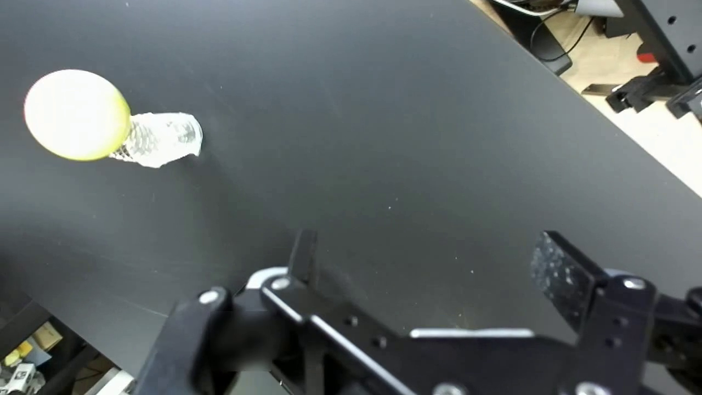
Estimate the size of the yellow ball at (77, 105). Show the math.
Physical size ≈ 7.2 cm
Edge pixels: (77, 70), (77, 159)
Size in pixels = 159 - 70 = 89 px
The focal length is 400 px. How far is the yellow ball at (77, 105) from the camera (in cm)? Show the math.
Depth = focal length × physical size / size in pixels = 400 × 7.2 / 89 = 32.4 cm
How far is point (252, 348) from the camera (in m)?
0.115
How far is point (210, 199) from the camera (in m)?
0.508
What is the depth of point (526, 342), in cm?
9.4
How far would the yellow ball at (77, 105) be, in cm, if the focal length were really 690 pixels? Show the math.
Depth = focal length × physical size / size in pixels = 690 × 7.2 / 89 = 55.8 cm
